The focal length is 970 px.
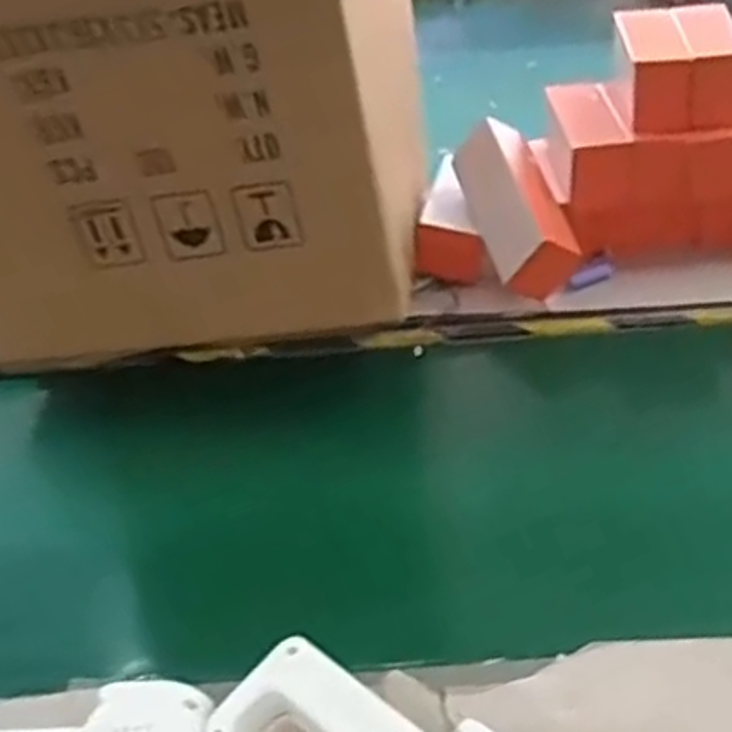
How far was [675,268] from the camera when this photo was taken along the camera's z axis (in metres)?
1.005

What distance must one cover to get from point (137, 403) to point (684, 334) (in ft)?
1.722

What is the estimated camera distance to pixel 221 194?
845 mm

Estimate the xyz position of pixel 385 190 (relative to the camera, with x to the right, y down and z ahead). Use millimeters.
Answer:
(22, -142, 862)

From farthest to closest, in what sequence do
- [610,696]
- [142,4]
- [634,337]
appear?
1. [634,337]
2. [142,4]
3. [610,696]

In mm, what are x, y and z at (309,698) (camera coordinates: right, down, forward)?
(-32, 188, 542)

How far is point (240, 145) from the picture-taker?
827mm

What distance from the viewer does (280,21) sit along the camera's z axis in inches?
31.11

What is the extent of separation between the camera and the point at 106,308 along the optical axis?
35.34 inches

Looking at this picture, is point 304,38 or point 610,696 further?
point 304,38

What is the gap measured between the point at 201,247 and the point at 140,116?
0.104m

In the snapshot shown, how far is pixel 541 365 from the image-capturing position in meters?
0.945

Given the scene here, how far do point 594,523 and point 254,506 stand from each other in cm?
32.4

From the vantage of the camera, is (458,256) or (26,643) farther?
(458,256)

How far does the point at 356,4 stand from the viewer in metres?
0.835

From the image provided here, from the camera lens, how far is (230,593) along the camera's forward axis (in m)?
0.895

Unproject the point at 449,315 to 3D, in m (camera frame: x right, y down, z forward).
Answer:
(0.085, -0.047, 0.977)

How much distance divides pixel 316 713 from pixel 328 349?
18.59 inches

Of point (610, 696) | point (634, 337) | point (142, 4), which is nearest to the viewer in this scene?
point (610, 696)

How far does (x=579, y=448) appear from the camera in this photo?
926 millimetres

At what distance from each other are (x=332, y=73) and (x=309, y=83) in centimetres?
1.9

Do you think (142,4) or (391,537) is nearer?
(142,4)

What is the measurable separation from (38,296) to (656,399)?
1.798ft
